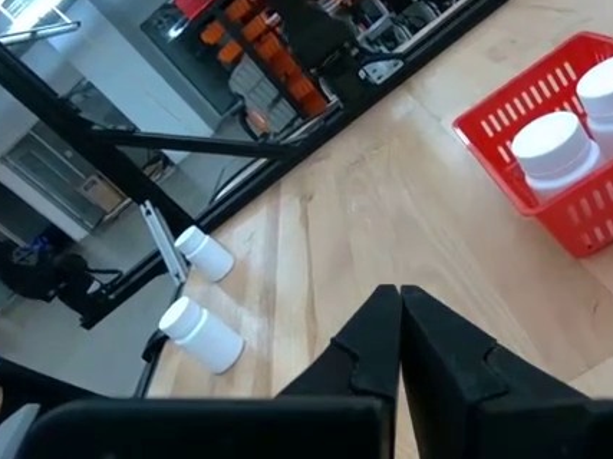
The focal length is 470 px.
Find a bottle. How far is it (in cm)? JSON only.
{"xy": [556, 154], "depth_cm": 23.5}
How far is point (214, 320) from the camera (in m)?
0.427
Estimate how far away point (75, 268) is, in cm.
82.6
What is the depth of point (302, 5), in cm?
62.6
